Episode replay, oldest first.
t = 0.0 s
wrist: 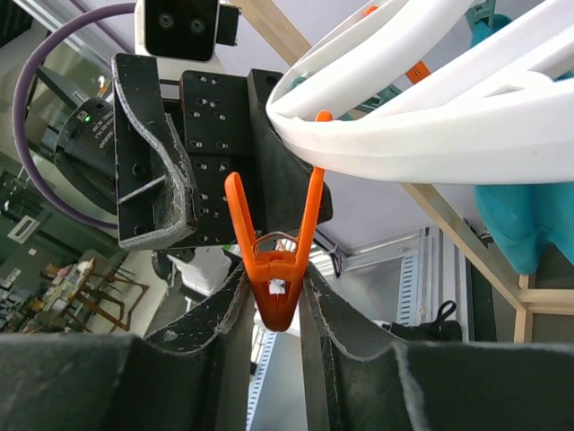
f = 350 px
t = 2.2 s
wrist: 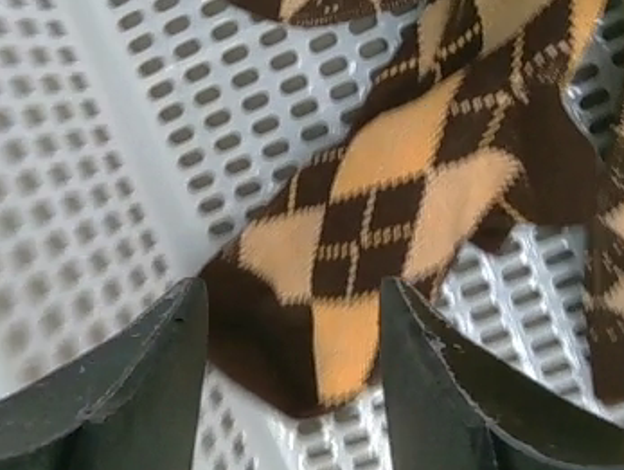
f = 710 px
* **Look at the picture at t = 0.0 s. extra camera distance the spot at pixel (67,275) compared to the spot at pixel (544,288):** 331.9cm
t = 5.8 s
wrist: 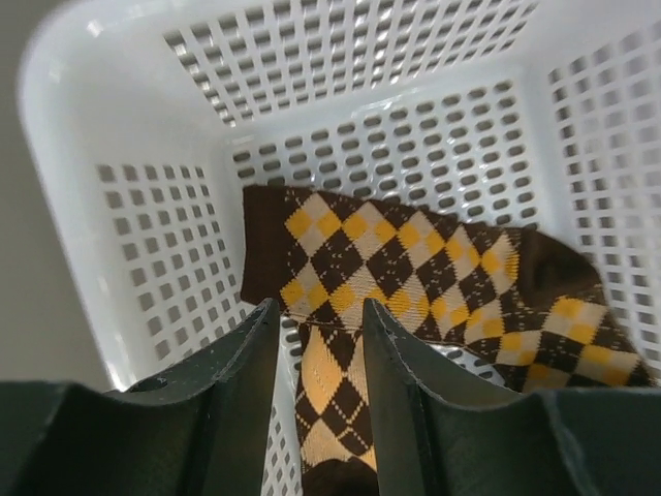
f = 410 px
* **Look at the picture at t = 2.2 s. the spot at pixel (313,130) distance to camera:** 25.7cm
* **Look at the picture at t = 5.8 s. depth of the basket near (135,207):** 16.8cm
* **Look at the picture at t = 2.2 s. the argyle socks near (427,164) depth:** 22.0cm
